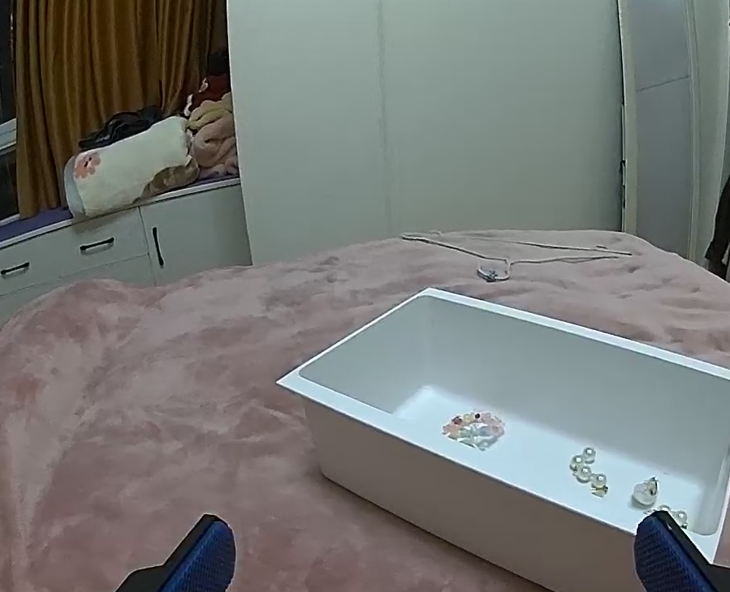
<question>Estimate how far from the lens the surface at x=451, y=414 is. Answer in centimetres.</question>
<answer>44.0 cm</answer>
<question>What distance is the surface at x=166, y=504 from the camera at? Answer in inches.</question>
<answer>13.2 in</answer>
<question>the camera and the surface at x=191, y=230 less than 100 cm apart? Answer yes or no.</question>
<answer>no</answer>
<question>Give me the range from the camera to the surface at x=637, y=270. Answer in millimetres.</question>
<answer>683 mm</answer>
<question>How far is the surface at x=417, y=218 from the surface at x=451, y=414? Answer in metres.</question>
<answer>1.059 m</answer>
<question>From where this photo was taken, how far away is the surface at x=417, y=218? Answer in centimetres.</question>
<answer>144.2 cm</answer>
